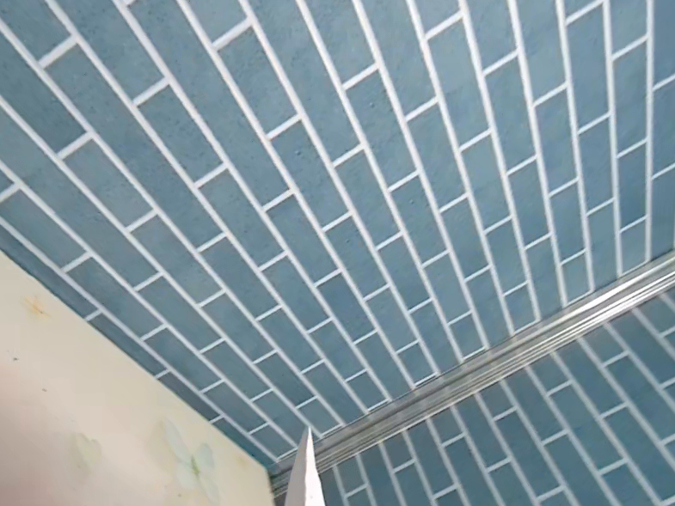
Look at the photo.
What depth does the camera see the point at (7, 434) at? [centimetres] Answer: Around 40.6 centimetres.
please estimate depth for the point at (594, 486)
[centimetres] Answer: Around 71.6 centimetres.
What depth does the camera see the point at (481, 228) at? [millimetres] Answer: Around 718 millimetres.
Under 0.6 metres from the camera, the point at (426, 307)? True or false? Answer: False.
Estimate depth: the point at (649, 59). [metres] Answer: Around 0.643 metres.
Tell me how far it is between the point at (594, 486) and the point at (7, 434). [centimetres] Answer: Around 66.6 centimetres.
